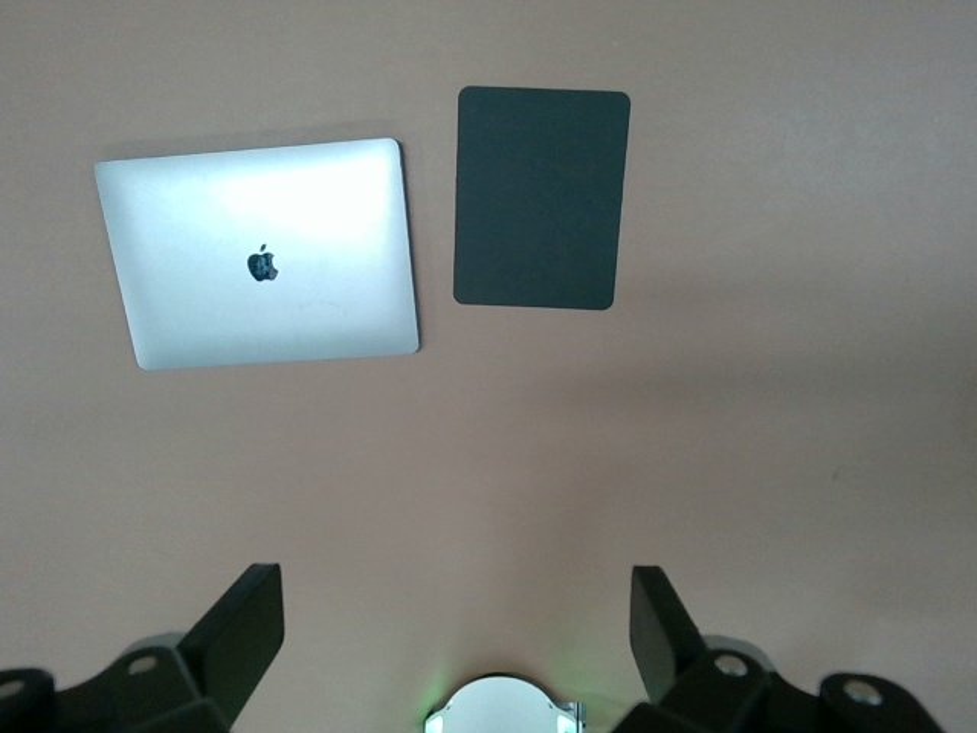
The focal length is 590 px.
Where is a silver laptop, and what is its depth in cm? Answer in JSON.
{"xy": [255, 255], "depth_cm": 59.9}
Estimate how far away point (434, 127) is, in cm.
57.3
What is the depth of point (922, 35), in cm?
54.5
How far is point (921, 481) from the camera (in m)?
0.655
